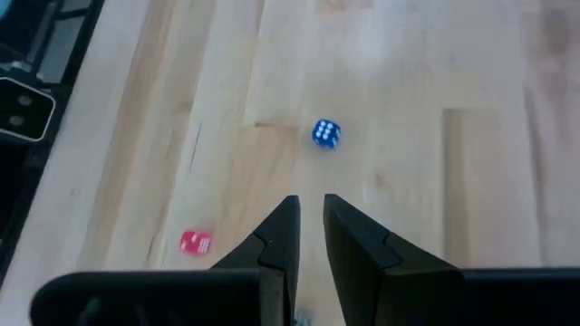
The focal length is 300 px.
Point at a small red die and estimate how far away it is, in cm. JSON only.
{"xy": [195, 241], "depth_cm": 18.7}
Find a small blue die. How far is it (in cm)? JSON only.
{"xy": [326, 133], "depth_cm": 18.0}
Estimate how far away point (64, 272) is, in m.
0.221
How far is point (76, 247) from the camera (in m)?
0.225
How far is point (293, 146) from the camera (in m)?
0.198
